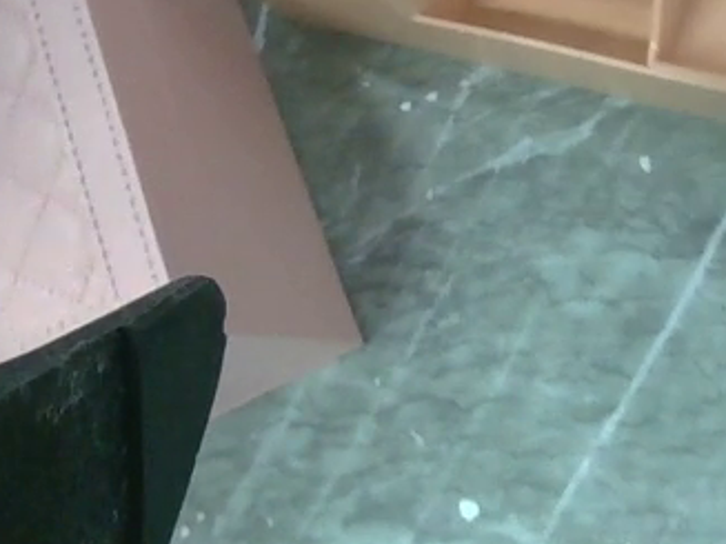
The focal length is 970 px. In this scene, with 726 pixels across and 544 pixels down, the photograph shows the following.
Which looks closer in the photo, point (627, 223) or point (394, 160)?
point (627, 223)

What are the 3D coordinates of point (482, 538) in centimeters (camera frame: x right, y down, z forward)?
(4.1, 8.8, 32.7)

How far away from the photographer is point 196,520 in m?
0.377

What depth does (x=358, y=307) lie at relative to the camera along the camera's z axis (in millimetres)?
357

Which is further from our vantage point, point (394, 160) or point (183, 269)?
point (394, 160)

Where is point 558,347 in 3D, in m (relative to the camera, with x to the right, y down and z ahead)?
(0.066, 0.025, 0.323)

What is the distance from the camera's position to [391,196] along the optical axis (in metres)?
0.357

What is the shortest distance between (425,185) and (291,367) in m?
0.079

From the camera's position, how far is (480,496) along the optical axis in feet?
1.081

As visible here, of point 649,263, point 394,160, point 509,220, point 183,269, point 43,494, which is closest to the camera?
point 43,494

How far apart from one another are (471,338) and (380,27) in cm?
11.6

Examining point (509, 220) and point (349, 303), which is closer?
point (509, 220)

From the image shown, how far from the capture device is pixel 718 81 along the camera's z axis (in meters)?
0.268

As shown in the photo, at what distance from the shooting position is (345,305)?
0.354 m

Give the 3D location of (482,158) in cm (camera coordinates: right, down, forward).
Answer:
(4.3, -4.1, 34.2)

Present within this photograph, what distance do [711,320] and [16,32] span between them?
23.1 cm

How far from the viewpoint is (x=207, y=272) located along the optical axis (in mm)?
283

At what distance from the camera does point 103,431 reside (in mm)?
121

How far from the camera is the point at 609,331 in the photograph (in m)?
0.315

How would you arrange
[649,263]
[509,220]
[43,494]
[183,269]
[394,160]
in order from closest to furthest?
[43,494] < [183,269] < [649,263] < [509,220] < [394,160]

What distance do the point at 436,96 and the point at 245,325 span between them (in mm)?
119

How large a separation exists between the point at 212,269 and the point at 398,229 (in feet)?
0.296

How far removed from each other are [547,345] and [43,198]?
162 mm
